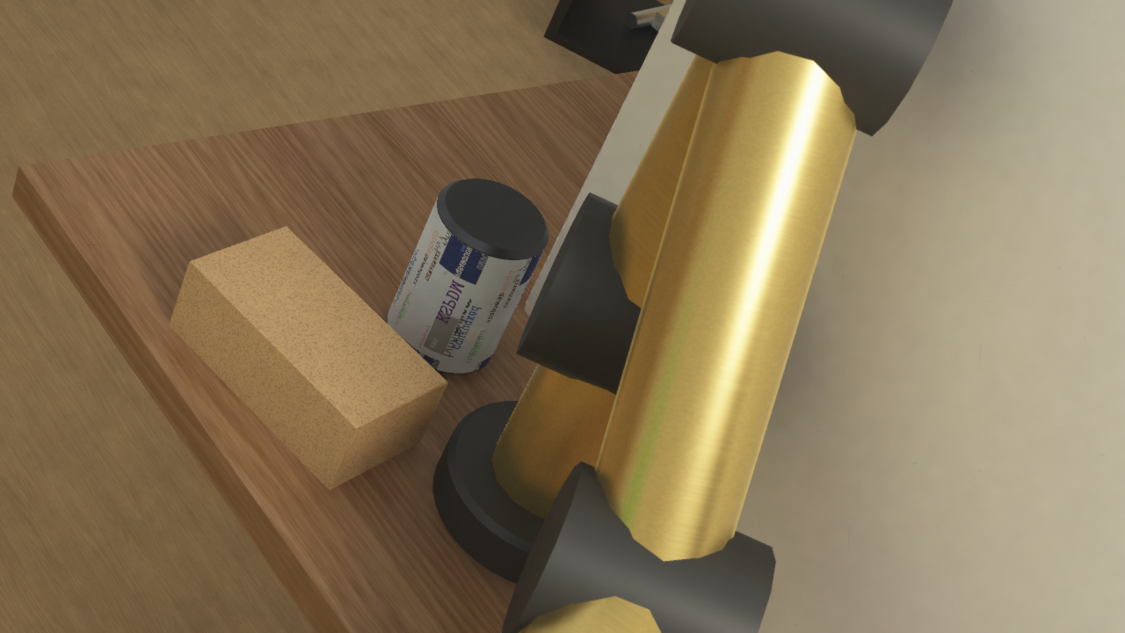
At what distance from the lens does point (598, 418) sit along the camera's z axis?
974 millimetres

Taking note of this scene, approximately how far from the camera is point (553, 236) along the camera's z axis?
1290 millimetres

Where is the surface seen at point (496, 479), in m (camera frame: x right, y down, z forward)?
(-0.039, 0.096, 1.034)

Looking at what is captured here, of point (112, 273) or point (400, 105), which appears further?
point (400, 105)

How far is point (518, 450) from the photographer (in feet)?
3.33

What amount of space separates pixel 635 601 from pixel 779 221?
0.19 metres

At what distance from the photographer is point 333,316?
1053 millimetres

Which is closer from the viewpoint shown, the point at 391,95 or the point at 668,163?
the point at 668,163

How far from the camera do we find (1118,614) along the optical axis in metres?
0.79

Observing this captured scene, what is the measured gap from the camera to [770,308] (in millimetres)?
825

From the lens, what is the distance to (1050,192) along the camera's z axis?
2.681 ft

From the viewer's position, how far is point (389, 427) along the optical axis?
1.03 m

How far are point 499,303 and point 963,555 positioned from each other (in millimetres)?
354

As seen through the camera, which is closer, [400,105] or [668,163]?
[668,163]

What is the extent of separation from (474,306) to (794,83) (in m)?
0.35

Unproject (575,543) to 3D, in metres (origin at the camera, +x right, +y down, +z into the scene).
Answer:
(0.006, 0.107, 0.831)

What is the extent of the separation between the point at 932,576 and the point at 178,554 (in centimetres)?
108.8
